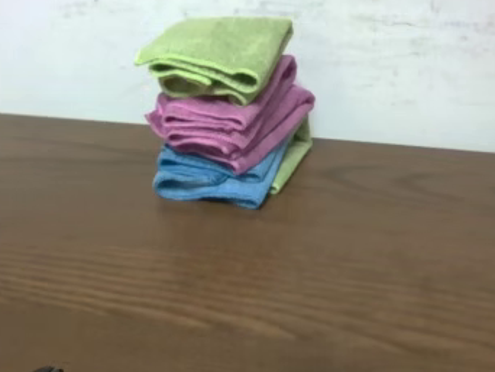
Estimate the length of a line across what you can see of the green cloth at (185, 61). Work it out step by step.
Physical size ≈ 12.8 cm
Opposite edges: (135, 61), (277, 61)
Size in the image = 277 - 135 = 142 px
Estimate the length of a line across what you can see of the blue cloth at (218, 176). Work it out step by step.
Physical size ≈ 12.1 cm
Opposite edges: (153, 181), (275, 172)
Size in the image = sqrt((275 - 153)^2 + (181 - 172)^2) = 122 px
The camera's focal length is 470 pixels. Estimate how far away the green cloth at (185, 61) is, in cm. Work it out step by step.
Distance from the camera = focal length * physical size / size in the image = 470 * 12.8 / 142 = 42.4 cm
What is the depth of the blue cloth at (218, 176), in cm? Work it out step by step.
Distance from the camera = focal length * physical size / size in the image = 470 * 12.1 / 122 = 46.6 cm
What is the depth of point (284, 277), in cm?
38.1
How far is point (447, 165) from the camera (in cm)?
56.1
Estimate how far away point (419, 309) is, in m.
0.35
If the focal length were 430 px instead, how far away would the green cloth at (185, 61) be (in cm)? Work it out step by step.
Distance from the camera = focal length * physical size / size in the image = 430 * 12.8 / 142 = 38.8 cm
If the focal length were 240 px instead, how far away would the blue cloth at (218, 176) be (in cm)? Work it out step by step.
Distance from the camera = focal length * physical size / size in the image = 240 * 12.1 / 122 = 23.8 cm
